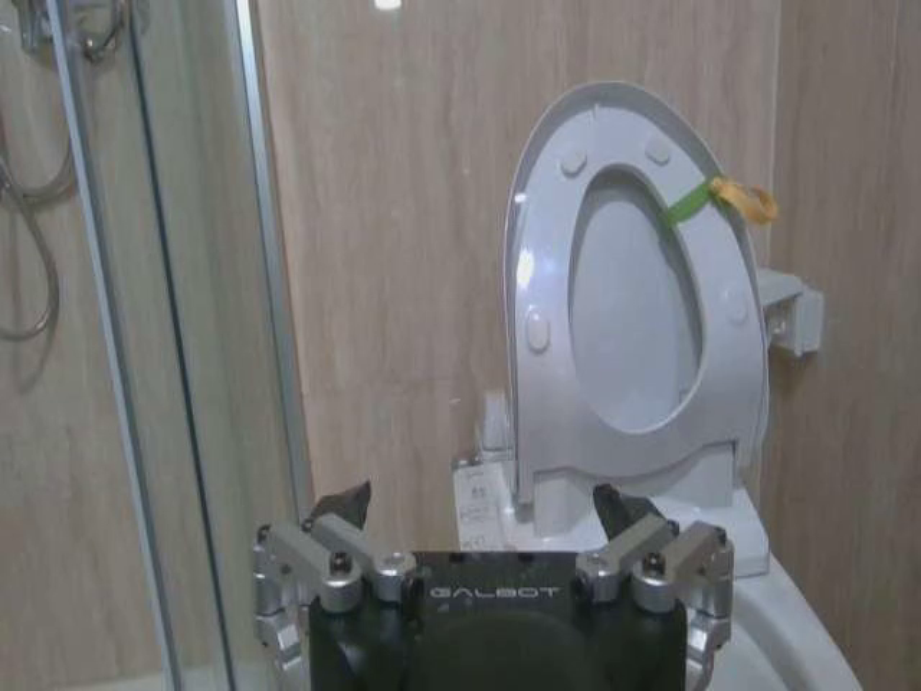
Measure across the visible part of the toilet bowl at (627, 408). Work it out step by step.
Actual span ≈ 46.6 cm
Edge pixels: (480, 445), (765, 375)
Apparent span = √((765 - 480)² + (445 - 375)²) = 293 px
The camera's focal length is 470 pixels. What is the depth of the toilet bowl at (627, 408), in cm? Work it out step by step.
Distance = focal length · actual span / apparent span = 470 · 46.6 / 293 = 74.8 cm
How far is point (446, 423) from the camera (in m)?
1.048
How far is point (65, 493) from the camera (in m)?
0.979
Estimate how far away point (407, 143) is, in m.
0.963
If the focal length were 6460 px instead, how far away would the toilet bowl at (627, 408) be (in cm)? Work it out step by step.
Distance = focal length · actual span / apparent span = 6460 · 46.6 / 293 = 1027.4 cm
